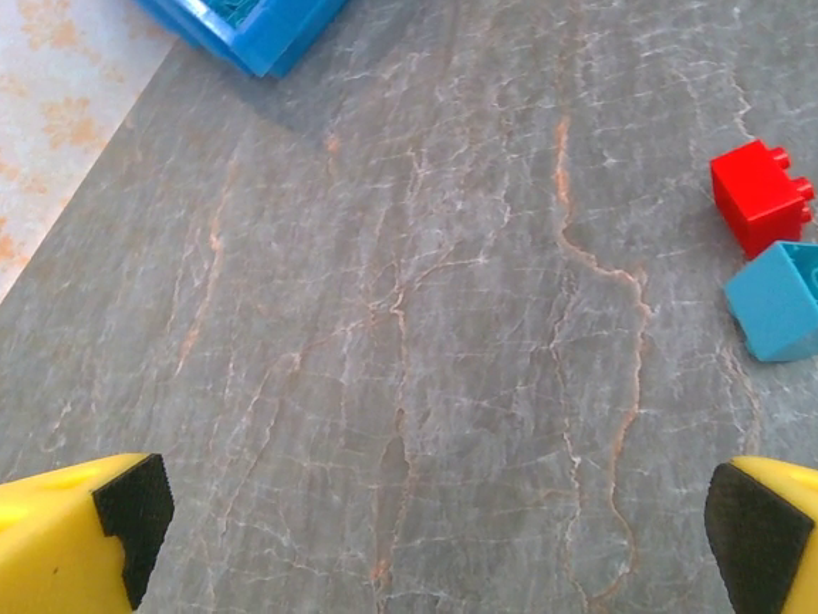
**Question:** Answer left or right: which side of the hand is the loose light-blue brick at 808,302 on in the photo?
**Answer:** right

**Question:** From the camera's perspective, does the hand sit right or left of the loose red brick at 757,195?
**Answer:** left

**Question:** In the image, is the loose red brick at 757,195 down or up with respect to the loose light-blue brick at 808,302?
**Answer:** up

